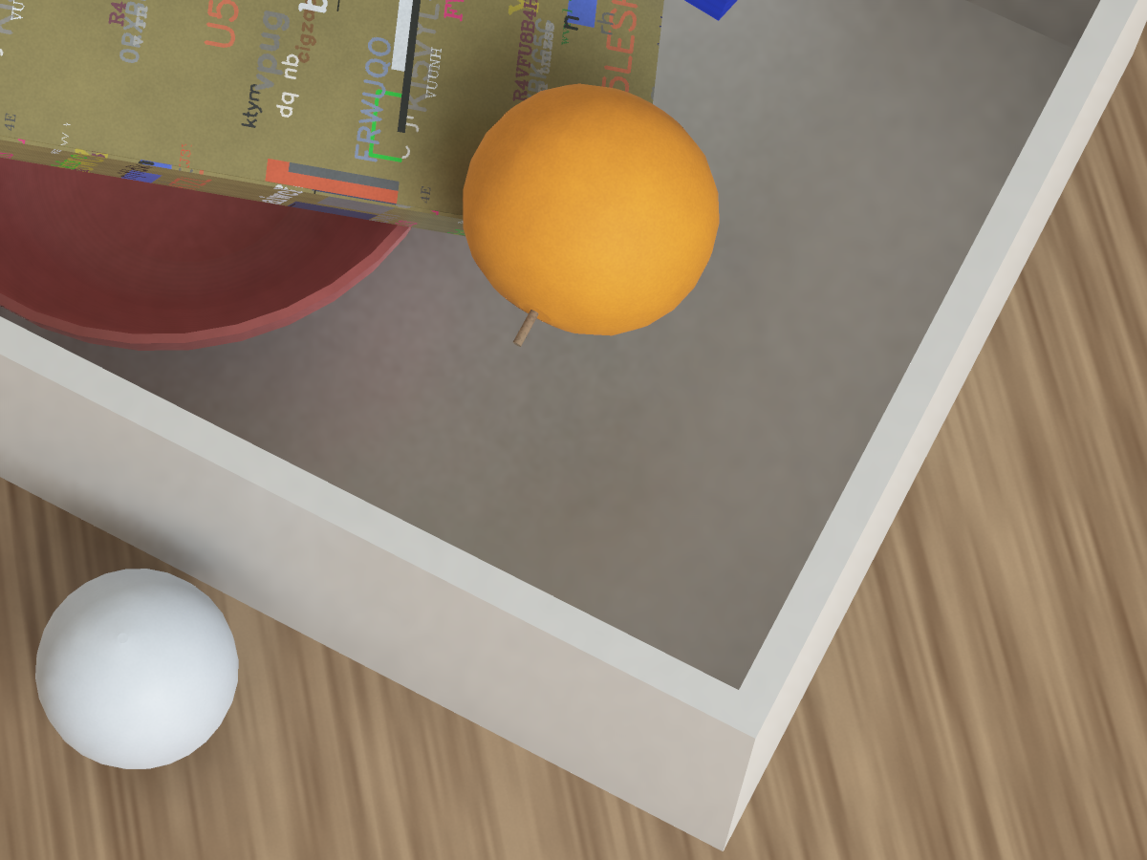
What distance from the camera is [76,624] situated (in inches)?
28.22

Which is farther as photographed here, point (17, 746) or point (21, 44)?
point (17, 746)

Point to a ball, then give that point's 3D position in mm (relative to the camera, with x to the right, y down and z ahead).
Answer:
(137, 669), at (-119, 65, 710)

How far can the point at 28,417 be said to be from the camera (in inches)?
28.12

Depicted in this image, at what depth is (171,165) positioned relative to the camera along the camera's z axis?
70.3cm

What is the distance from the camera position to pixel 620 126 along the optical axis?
679mm

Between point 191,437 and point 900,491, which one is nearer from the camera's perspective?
point 191,437

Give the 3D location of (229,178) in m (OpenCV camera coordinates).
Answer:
(-0.094, -0.069, 0.708)

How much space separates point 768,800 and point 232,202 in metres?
0.25

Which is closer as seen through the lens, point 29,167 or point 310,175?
point 310,175

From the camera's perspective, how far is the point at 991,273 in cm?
68.7

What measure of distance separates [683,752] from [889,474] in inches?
3.57

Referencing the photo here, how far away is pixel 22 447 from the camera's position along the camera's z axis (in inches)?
29.38

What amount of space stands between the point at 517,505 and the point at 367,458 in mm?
48

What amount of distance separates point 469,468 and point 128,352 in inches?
4.43

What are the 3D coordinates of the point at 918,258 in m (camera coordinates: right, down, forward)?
(0.109, -0.054, 0.819)

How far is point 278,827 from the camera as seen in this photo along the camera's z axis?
0.75 metres

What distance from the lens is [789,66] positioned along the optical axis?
33.26 inches
